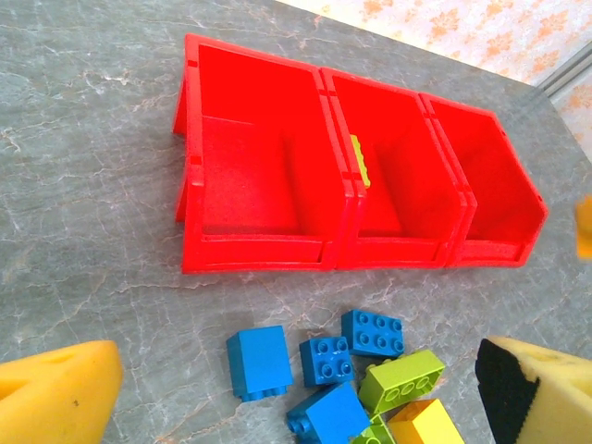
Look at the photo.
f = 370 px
Question: Would the big blue brick near 257,351 have to move rightward in the image to sit directly above or below the long lime green lego near 393,383?
A: yes
B: no
Answer: A

Question: In the camera's image, would moving the long lime green lego near 393,383 straight to the right head it toward the big blue brick near 257,351?
A: yes
B: no
Answer: B

